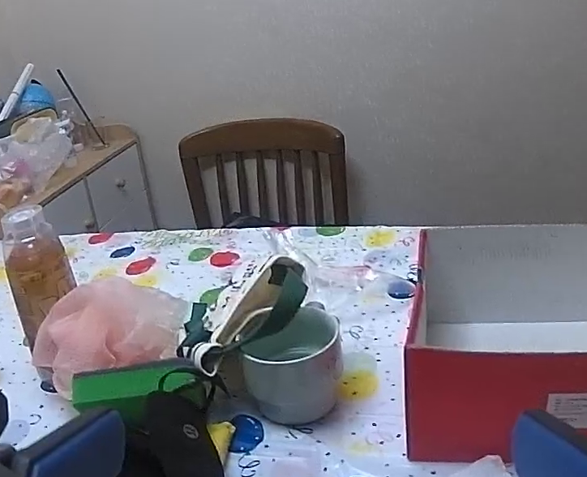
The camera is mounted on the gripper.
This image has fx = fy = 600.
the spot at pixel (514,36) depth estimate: 1.31m
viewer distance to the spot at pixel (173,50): 1.48m
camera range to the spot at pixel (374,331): 0.61m
